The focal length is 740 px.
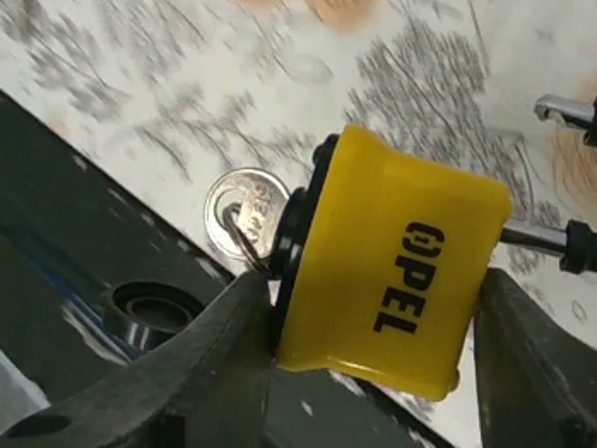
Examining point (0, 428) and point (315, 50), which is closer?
point (315, 50)

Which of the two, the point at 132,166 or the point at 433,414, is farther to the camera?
the point at 132,166

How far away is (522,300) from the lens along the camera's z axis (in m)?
0.120

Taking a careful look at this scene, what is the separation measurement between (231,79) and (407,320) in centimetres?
16.5

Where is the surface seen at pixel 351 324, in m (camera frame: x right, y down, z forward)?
(0.010, 0.018, 0.135)

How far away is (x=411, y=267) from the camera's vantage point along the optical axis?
13.3 centimetres

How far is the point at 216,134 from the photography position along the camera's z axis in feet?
0.935

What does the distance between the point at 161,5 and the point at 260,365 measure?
0.205 meters

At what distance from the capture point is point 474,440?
230mm

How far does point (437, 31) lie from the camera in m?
0.220

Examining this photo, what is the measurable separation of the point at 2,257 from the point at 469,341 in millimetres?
258

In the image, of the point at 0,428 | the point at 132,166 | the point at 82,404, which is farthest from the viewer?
the point at 0,428

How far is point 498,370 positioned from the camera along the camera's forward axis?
113mm

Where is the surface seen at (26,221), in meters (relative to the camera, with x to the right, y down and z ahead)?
(-0.130, -0.002, 0.371)

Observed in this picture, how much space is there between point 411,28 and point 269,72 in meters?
0.060

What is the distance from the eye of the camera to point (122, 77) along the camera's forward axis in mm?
316

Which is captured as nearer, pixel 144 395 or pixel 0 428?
pixel 144 395

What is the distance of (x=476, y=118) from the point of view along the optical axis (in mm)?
215

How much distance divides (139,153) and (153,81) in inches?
1.22

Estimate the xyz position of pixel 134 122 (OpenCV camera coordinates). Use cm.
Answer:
(-6.7, -4.2, 31.4)

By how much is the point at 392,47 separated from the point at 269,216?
79 mm

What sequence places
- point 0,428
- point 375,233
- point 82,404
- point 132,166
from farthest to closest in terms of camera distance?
point 0,428, point 132,166, point 375,233, point 82,404

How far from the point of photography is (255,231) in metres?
0.278
